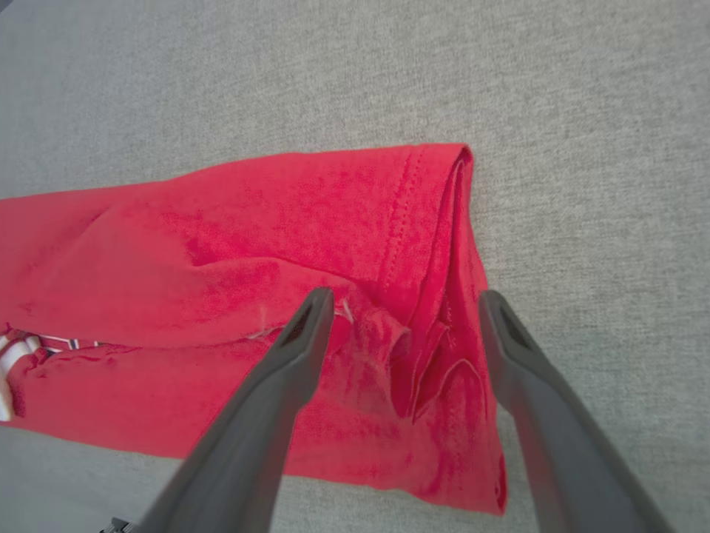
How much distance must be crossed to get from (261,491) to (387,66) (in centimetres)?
15.4

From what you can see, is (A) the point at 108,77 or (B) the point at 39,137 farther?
(B) the point at 39,137

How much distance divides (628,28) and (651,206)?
0.208 feet

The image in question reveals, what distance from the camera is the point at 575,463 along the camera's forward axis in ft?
0.187

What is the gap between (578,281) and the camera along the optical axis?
0.114 m

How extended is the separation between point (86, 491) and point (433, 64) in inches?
12.73

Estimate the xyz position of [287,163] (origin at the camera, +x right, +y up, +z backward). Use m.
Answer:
(-0.027, 0.042, -0.151)

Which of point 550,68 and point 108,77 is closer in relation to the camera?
point 550,68

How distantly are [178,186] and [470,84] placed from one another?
13.8cm

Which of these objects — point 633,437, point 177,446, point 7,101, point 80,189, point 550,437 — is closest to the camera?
point 550,437

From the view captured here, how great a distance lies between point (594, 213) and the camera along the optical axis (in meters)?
0.113

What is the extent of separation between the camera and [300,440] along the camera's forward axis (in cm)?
15.6

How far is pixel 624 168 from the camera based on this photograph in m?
0.110

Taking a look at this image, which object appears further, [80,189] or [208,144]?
[80,189]

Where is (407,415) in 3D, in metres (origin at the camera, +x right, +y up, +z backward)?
(0.020, -0.056, -0.135)

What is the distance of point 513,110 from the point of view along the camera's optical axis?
12.7 cm

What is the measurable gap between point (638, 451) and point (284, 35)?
225 millimetres

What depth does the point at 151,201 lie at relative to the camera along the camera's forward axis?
0.600 ft

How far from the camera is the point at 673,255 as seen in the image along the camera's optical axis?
10.3 centimetres

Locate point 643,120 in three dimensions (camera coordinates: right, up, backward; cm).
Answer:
(9.5, 4.8, -10.8)

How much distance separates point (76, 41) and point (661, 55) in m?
0.359

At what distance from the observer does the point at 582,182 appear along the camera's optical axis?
0.115 meters

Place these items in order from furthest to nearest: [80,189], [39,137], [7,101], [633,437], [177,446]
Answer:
[7,101] → [39,137] → [80,189] → [177,446] → [633,437]
